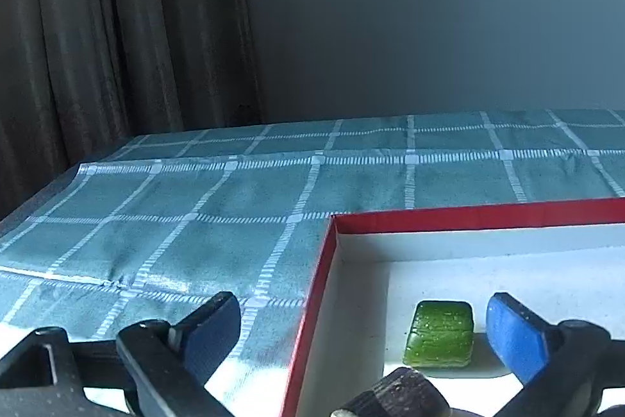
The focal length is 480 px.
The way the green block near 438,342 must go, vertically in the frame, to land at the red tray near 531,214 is up.
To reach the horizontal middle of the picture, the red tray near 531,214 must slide left.
